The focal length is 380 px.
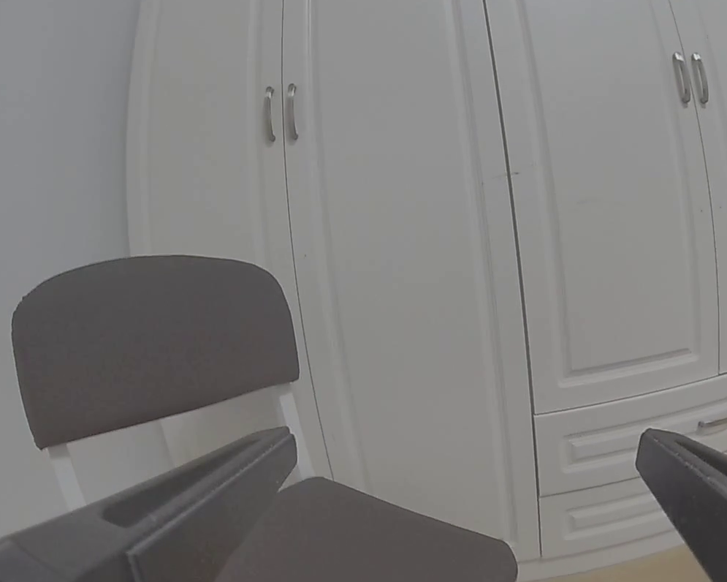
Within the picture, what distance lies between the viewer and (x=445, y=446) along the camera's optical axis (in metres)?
0.683

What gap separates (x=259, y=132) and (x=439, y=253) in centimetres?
41.2

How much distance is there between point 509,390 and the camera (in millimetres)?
640

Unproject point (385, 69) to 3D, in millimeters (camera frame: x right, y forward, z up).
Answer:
(24, 622, 398)

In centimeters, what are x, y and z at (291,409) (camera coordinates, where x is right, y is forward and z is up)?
(-12.2, 62.6, -19.2)

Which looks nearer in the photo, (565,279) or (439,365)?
(565,279)

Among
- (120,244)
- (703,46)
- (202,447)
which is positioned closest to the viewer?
(703,46)

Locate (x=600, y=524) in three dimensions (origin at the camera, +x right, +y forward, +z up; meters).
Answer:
(0.463, 0.631, -0.515)

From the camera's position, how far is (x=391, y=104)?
628mm

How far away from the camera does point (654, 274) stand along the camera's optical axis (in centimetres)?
54.9

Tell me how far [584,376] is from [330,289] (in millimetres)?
488

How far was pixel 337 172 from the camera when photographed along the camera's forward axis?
0.666 meters

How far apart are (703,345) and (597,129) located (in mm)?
473

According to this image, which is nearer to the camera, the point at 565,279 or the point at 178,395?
the point at 178,395

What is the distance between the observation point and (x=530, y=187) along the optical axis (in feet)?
1.923

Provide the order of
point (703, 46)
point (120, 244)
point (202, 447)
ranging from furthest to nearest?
point (120, 244) → point (202, 447) → point (703, 46)

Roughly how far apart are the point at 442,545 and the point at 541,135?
24.96 inches

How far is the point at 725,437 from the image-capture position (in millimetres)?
535

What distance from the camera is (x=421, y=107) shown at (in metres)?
0.615

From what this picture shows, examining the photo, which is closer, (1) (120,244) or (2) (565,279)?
(2) (565,279)

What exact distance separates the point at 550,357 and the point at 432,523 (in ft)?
1.157

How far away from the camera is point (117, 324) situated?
0.449 m

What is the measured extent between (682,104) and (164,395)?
96.7cm
